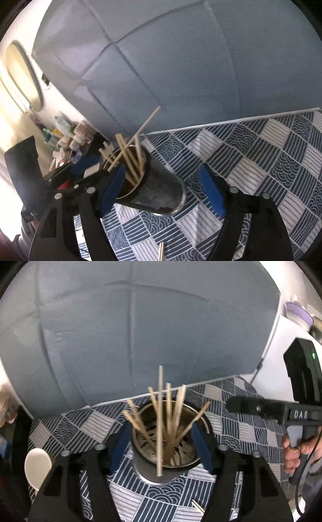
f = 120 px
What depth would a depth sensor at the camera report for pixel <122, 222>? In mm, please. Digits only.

273

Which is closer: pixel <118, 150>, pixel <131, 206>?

pixel <131, 206>

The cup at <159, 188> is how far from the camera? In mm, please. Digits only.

179

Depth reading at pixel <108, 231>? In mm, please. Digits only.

263

